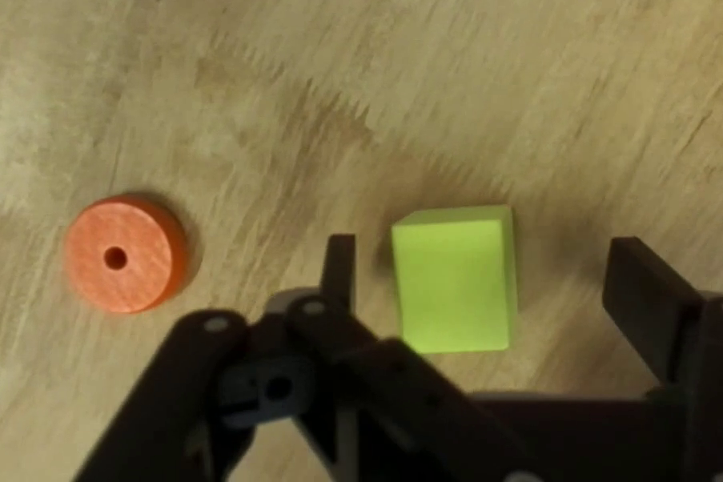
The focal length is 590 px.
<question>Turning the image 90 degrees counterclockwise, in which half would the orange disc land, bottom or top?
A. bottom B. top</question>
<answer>A</answer>
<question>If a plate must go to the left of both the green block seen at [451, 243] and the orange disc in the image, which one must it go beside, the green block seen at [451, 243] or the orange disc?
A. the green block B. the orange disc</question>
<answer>B</answer>
